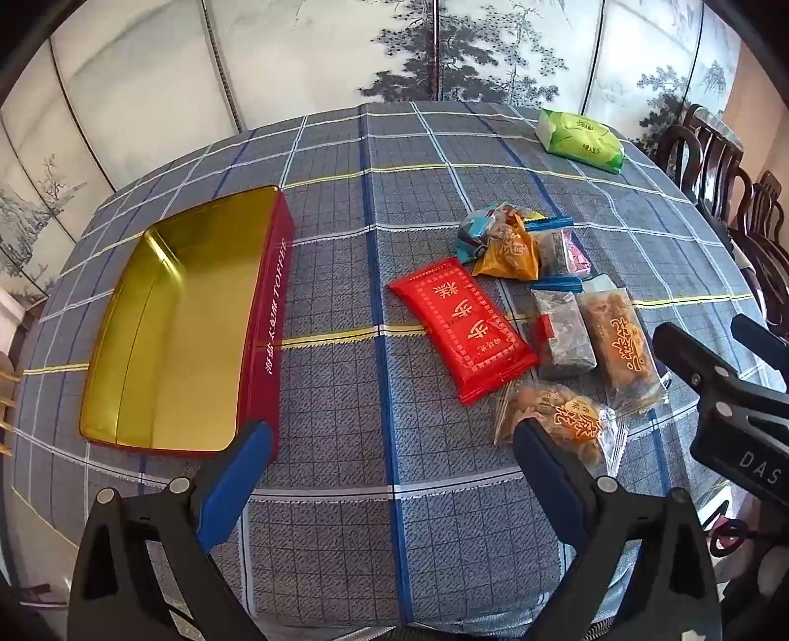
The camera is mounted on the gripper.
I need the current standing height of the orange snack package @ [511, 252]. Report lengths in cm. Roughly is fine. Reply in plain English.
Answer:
Its top is 3 cm up.
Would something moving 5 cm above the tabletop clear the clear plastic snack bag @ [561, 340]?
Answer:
yes
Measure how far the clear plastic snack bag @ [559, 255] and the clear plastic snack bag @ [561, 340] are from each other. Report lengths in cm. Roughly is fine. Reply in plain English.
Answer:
I'd say 7 cm.
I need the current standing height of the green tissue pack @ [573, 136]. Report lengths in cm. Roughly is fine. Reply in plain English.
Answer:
Its top is 6 cm up.
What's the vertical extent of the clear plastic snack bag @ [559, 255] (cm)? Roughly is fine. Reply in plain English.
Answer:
Its top is 4 cm up.
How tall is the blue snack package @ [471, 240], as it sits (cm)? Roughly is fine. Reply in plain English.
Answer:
It stands 4 cm high.
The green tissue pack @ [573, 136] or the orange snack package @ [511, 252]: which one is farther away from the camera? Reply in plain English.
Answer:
The green tissue pack is more distant.
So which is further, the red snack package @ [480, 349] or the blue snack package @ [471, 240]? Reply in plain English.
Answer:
That's the blue snack package.
